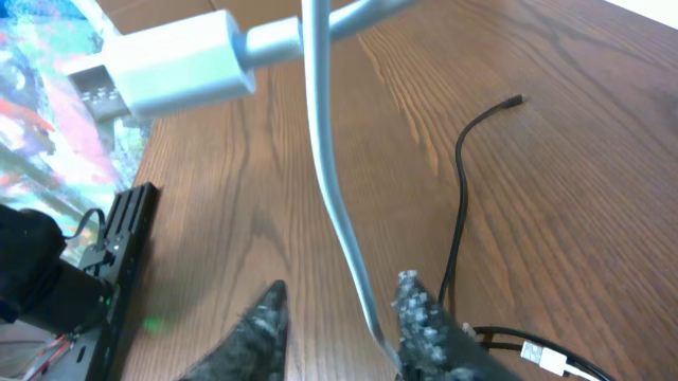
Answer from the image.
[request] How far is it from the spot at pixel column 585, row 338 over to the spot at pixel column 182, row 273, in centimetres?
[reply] 39.7 centimetres
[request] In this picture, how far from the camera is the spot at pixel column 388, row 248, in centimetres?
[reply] 34.3 centimetres
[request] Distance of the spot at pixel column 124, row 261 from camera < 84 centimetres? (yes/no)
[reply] yes
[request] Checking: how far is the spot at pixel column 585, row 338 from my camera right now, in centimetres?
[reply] 24.3 centimetres
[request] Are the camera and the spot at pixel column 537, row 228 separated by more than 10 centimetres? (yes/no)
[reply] yes
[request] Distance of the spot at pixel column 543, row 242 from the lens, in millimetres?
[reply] 297 millimetres
